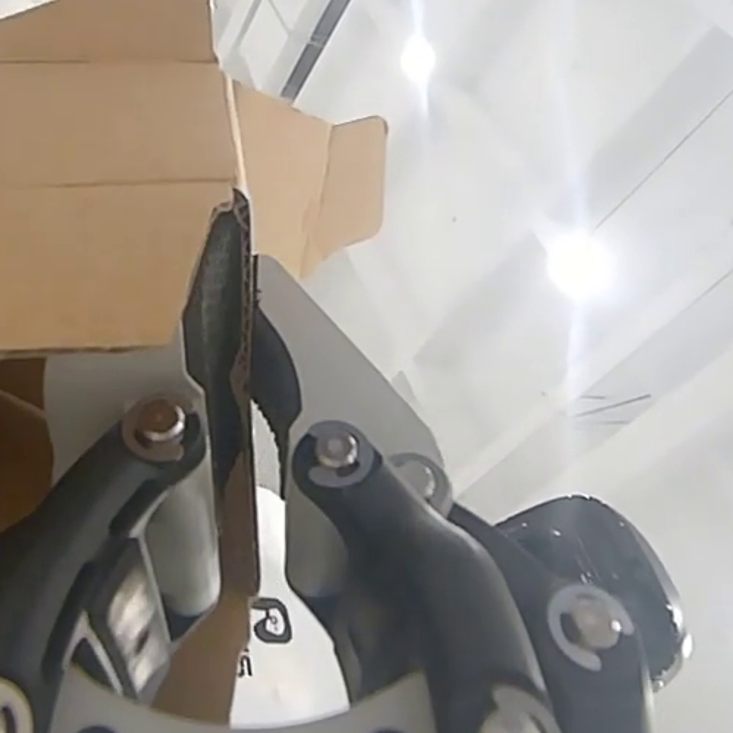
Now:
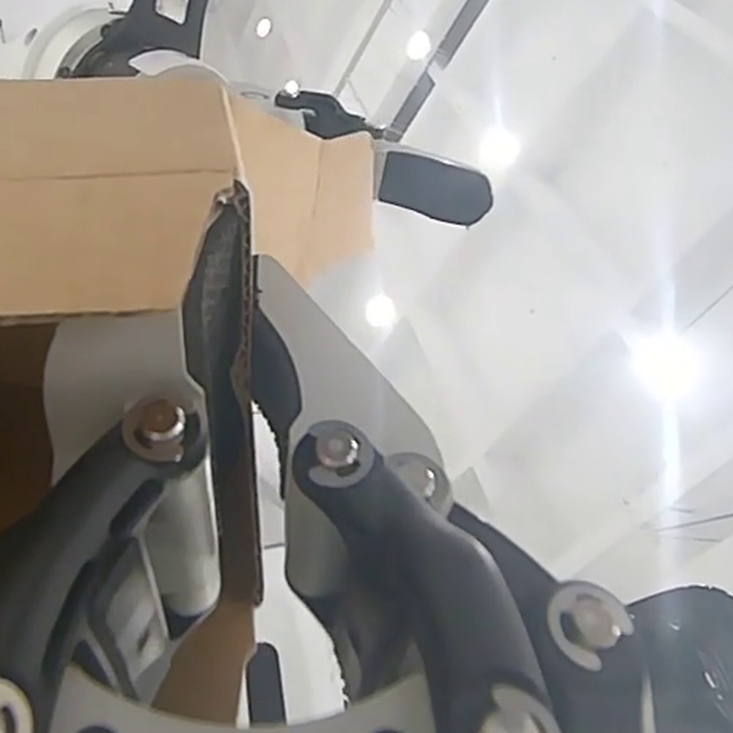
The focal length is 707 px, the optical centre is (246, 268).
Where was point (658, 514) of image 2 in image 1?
[573, 402]
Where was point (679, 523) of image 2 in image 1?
[591, 409]
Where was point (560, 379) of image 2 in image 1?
[481, 284]
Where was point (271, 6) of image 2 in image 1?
out of view
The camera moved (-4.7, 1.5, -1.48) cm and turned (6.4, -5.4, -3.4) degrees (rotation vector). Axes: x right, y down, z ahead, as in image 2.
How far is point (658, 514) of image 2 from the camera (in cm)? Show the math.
Match in image 1: (573, 402)
Lens distortion: too large to triangulate
Estimated depth ≈ 442.5 cm
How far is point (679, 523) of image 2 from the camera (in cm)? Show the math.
Match in image 1: (591, 409)
Lens distortion: too large to triangulate
Estimated depth ≈ 431.3 cm
